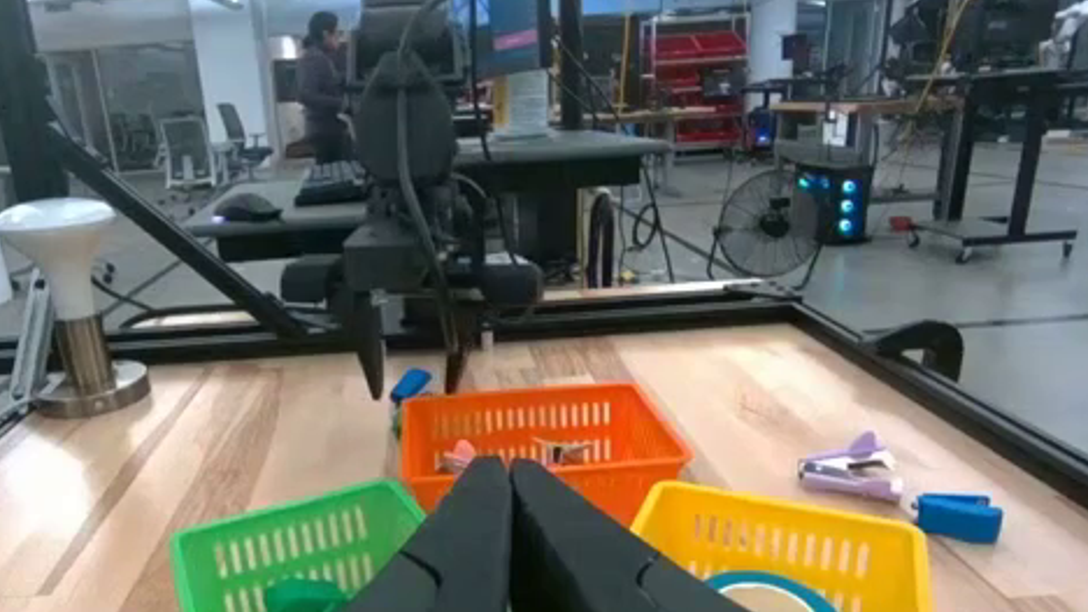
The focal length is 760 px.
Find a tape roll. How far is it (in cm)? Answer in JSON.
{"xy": [772, 596], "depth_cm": 33.1}
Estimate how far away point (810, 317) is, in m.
0.738
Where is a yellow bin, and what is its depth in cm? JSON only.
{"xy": [856, 554], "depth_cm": 32.8}
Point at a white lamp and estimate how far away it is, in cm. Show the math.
Pixel: (49, 229)
Edge pixels: (51, 202), (93, 412)
Size in pixels = sqrt((93 - 51)^2 + (412 - 202)^2) = 214 px
Actual size: about 17.8 cm
Distance = focal length * actual size / size in pixels = 760 * 17.8 / 214 = 63.2 cm
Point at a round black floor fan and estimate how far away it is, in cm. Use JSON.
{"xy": [768, 238], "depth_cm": 340.2}
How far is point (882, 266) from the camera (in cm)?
348.4
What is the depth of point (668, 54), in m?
4.086
